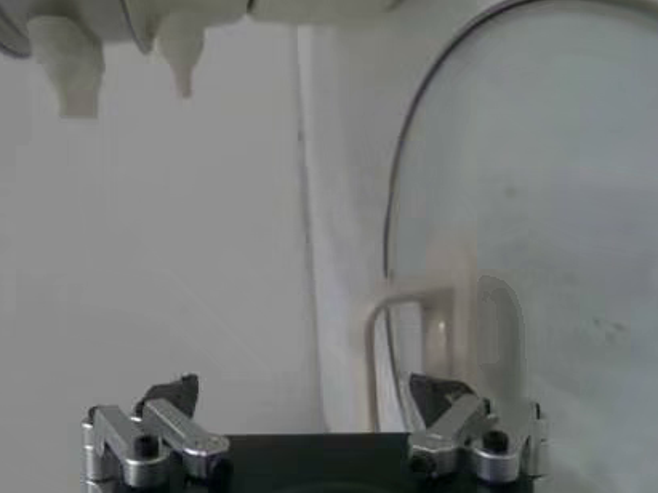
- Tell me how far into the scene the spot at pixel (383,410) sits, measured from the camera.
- 41.9 cm
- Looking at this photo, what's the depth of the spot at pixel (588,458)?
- 19.7 cm
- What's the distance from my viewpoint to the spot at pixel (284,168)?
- 61.7 cm
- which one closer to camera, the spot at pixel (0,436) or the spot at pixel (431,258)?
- the spot at pixel (431,258)
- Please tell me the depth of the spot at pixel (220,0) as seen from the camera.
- 24.2 cm
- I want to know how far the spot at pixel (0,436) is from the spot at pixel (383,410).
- 47.2 cm
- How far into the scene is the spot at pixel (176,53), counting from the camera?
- 25.4 cm
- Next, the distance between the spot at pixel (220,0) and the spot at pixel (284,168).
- 37.6 cm
